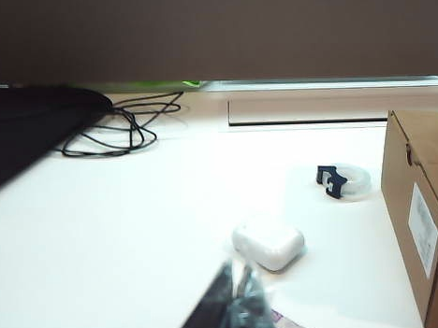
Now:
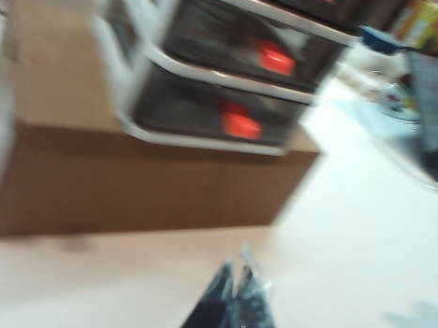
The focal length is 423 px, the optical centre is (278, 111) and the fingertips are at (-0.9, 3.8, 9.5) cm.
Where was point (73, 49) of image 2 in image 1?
out of view
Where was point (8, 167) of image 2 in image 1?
[437, 264]
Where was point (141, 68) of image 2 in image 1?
out of view
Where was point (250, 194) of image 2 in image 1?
out of view
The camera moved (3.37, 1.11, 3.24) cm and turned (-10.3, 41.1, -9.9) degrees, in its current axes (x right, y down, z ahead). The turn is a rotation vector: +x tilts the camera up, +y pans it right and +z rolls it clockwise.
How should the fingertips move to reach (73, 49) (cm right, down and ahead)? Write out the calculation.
In image 1: out of view, so can't triangulate
Depth ≈ 30.3 cm
Right of the camera ≈ -14.5 cm
Down from the camera ≈ -4.4 cm
From the fingertips = (right, down, depth) - fingertips = (-14.5, -4.4, 30.3) - (-0.9, 3.8, 9.5) = (-13.6, -8.2, 20.8) cm
Between the fingers? no
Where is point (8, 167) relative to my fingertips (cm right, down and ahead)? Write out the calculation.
In image 1: (437, 264)
Lens distortion: small
Corrected for the turn = (437, 264) rotated by (10.3, -41.1, 9.9) degrees = (98, 179)
Parallax in x = 98 - 8 = 90 px
Pixels from centre = 98 - 278 = -180 px
Depth = (focal length * move right - pixels from centre * move ahead) / parallax = (423 * 3.37 - (-180) * 3.24) / 90 = (1425.51 - (-583.2)) / 90 = 2008.71 / 90 = 22.3 cm
Right of the camera = (x - centre x) * depth / focal length = (8 - 278) * 22.3 / 423 = -14.2 cm
Down from the camera = (y - centre y) * depth / focal length = (167 - 111) * 22.3 / 423 = 3.0 cm
From the fingertips = (right, down, depth) - fingertips = (-14.2, 3.0, 22.3) - (-0.9, 3.8, 9.5) = (-13.3, -0.8, 12.8) cm
Between the fingers? no
